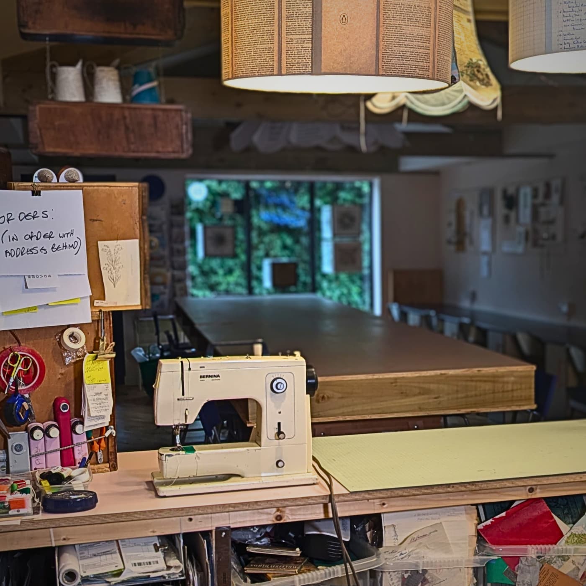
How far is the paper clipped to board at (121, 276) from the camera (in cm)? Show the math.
Endpoints: (118, 240), (122, 306)
Real size ≈ 16.7 cm
Size in the image = √((122 − 118)² + (306 − 240)²) = 66 px
Focal length ≈ 810 px
Depth = focal length × real size / size in the image = 810 × 16.7 / 66 = 205.0 cm
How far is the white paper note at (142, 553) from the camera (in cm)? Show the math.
Endpoints: (122, 558), (162, 552)
Real size ≈ 9.1 cm
Size in the image = √((162 − 122)² + (558 − 552)²) = 40 px
Depth = focal length × real size / size in the image = 810 × 9.1 / 40 = 184.3 cm
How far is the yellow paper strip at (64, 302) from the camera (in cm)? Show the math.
Endpoints: (47, 304), (80, 300)
Real size ≈ 8.2 cm
Size in the image = √((80 − 47)² + (304 − 300)²) = 33 px
Depth = focal length × real size / size in the image = 810 × 8.2 / 33 = 201.3 cm
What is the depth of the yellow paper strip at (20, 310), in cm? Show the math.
Endpoints: (2, 314), (38, 308)
Real size ≈ 8.7 cm
Size in the image = √((38 − 2)² + (314 − 308)²) = 36 px
Depth = focal length × real size / size in the image = 810 × 8.7 / 36 = 195.7 cm
